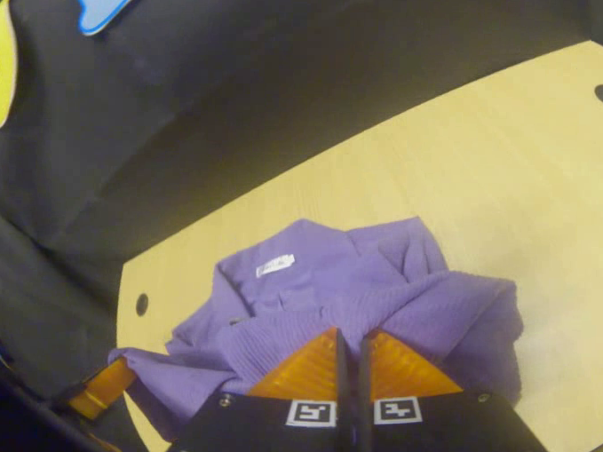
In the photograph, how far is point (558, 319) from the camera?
14.7cm

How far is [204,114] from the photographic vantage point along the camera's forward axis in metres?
0.352

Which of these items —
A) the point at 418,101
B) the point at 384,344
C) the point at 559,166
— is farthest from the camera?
the point at 418,101

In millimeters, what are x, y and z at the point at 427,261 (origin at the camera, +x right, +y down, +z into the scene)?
(110, 38, 232)

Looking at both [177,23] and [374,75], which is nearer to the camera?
[177,23]

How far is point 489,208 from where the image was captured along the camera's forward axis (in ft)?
0.768

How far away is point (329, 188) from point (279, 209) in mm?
88

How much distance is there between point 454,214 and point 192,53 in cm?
36.8

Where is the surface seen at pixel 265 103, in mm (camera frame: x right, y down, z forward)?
(-54, -182, 344)

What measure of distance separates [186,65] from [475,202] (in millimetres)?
384

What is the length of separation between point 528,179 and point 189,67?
421 mm

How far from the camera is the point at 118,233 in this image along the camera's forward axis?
0.545 m

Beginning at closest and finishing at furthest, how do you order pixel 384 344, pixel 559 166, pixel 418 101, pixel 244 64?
1. pixel 384 344
2. pixel 559 166
3. pixel 244 64
4. pixel 418 101

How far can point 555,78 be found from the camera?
0.764 feet

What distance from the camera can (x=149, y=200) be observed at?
49.5 centimetres

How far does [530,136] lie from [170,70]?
457 mm

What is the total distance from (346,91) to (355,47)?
72 millimetres

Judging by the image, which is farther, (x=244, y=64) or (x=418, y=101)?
(x=418, y=101)

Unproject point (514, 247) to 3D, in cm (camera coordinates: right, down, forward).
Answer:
(18.8, 2.8, 20.1)

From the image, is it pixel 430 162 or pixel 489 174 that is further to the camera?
pixel 430 162

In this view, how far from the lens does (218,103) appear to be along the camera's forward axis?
0.337 metres

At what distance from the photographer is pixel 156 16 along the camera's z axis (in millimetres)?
211

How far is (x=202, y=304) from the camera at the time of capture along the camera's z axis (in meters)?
0.412
